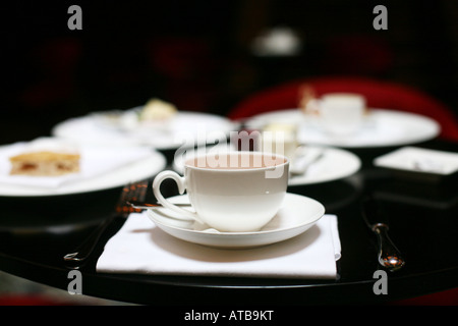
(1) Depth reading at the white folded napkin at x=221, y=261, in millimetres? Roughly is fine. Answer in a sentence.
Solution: It's about 606 mm away.
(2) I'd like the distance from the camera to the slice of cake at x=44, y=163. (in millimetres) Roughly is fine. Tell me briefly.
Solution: 819 mm from the camera.
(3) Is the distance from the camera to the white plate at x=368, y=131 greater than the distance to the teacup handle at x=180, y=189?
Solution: Yes
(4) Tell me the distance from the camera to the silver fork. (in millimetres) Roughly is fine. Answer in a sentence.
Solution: That's 665 mm.
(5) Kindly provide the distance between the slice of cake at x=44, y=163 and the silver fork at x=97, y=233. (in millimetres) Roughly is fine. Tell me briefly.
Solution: Around 186 mm.
